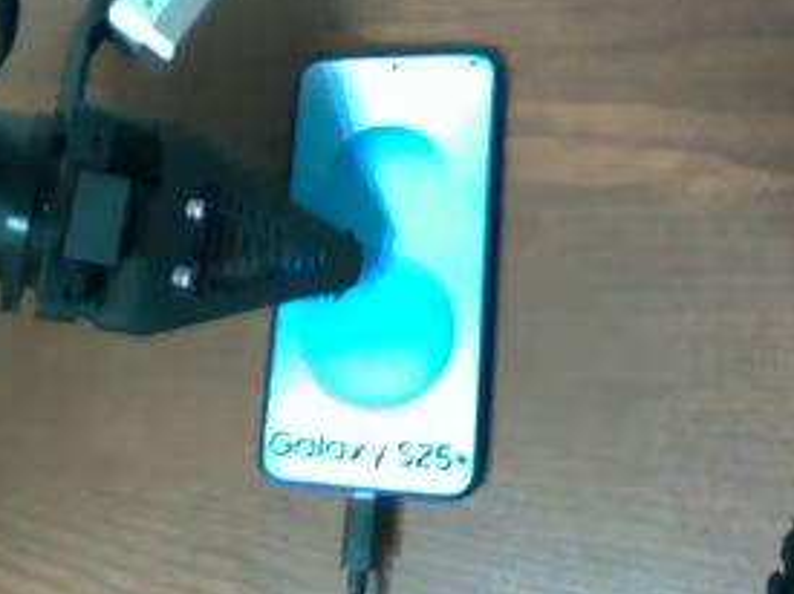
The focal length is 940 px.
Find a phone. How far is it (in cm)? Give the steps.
Position in the image: (382, 350)
Endpoints: (371, 488), (395, 53)
Apparent size = sqrt((395 - 371)^2 + (488 - 53)^2) = 436 px
Real size ≈ 16.1 cm
Distance from the camera = focal length * real size / apparent size = 940 * 16.1 / 436 = 34.7 cm
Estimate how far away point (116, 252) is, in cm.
27.7
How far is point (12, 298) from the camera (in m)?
0.296
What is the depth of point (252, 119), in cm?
39.7
